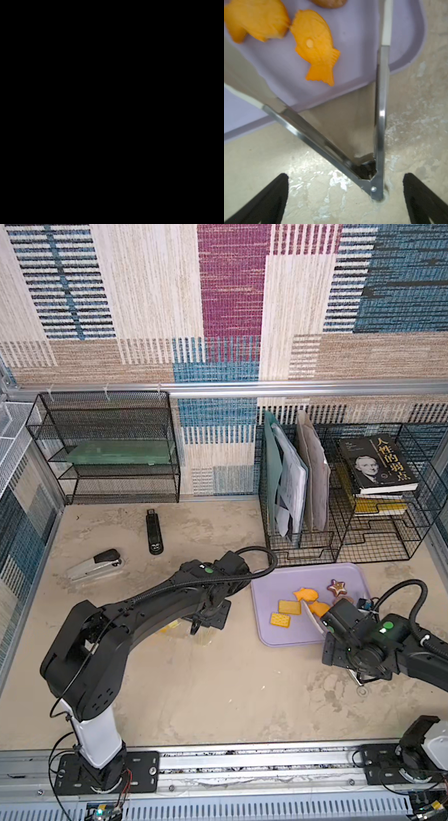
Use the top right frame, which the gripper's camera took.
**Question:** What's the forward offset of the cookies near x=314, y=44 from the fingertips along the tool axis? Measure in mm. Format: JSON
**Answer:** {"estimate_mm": 62}

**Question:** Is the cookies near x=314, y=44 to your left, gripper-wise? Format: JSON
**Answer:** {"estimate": true}

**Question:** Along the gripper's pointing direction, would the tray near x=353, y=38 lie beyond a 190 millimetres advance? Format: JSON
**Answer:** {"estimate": false}

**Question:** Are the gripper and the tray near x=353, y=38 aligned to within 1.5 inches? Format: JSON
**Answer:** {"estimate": false}

